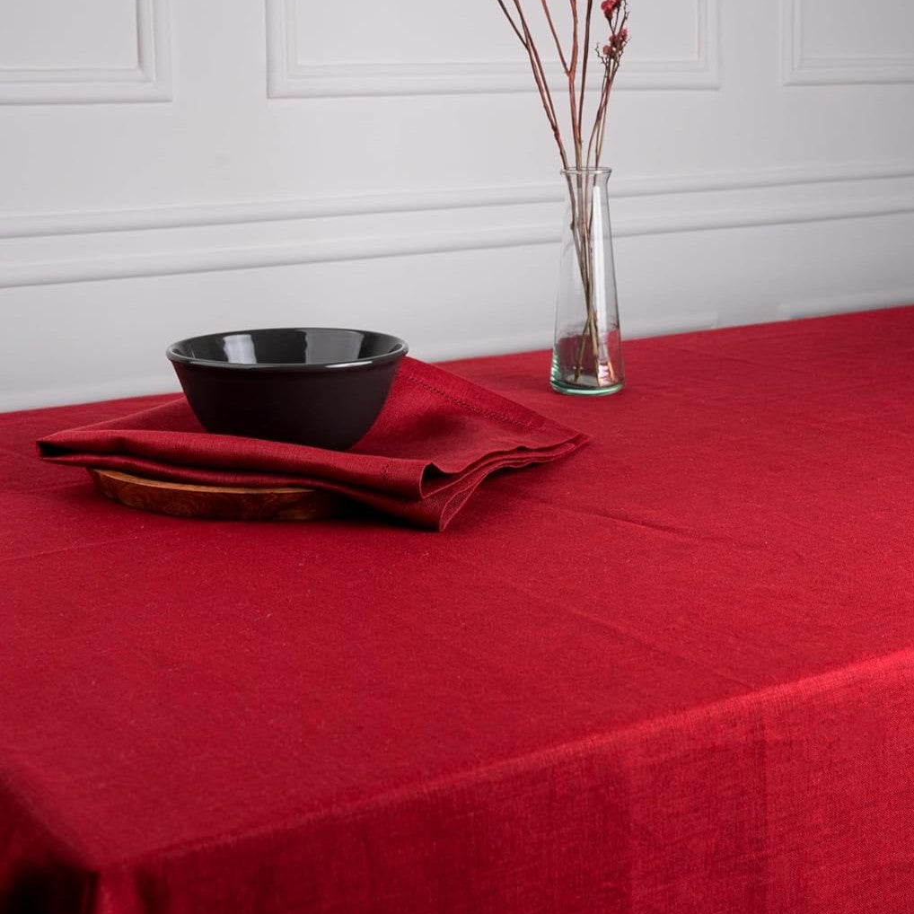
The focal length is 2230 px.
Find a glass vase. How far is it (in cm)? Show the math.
Location: (587, 292)
Edges: (585, 170), (587, 392)
Apparent size = √((587 - 585)² + (392 - 170)²) = 222 px
Actual size ≈ 16.2 cm
Depth = focal length · actual size / apparent size = 2230 · 16.2 / 222 = 162.7 cm
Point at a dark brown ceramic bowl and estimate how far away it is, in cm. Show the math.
Location: (288, 382)
Edges: (180, 380), (391, 382)
Apparent size = √((391 - 180)² + (382 - 380)²) = 211 px
Actual size ≈ 12.5 cm
Depth = focal length · actual size / apparent size = 2230 · 12.5 / 211 = 132.1 cm
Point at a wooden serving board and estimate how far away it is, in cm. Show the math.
Location: (219, 499)
Edges: (97, 487), (348, 510)
Apparent size = √((348 - 97)² + (510 - 487)²) = 252 px
Actual size ≈ 14.5 cm
Depth = focal length · actual size / apparent size = 2230 · 14.5 / 252 = 128.3 cm
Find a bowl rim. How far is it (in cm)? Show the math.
Location: (299, 369)
Edges: (166, 353), (408, 351)
Apparent size = √((408 - 166)² + (353 - 351)²) = 242 px
Actual size ≈ 14.4 cm
Depth = focal length · actual size / apparent size = 2230 · 14.4 / 242 = 132.7 cm
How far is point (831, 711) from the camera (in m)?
1.047
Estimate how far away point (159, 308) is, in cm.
185.5
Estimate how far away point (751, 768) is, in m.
1.029
